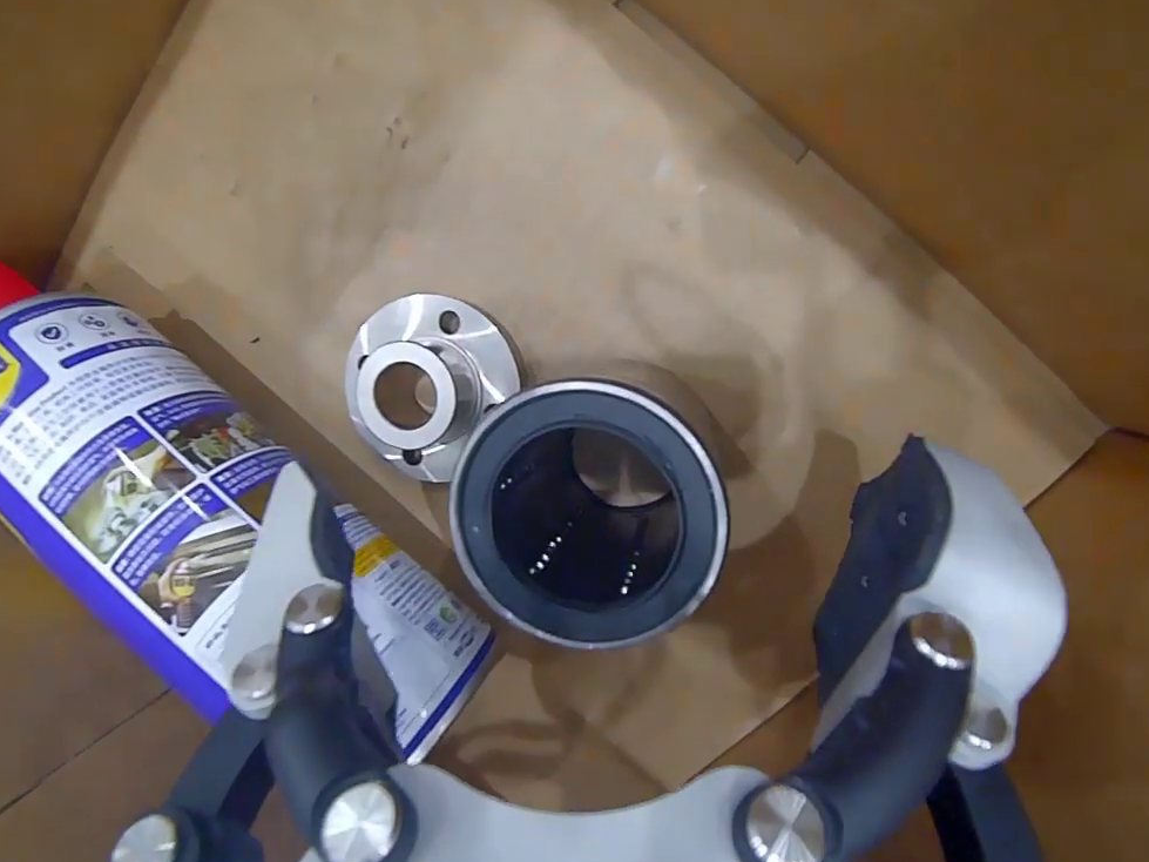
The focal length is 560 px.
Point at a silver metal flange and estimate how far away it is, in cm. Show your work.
Location: (427, 362)
Opposite edges: (372, 446), (477, 309)
Apparent size = √((477 − 372)² + (446 − 309)²) = 173 px
True size ≈ 4.9 cm
Distance = focal length × true size ÷ apparent size = 560 × 4.9 ÷ 173 = 15.9 cm
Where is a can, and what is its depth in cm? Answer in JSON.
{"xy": [83, 426], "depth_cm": 12.9}
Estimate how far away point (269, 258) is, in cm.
17.4
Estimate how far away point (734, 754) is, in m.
0.175
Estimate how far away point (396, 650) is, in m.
0.135
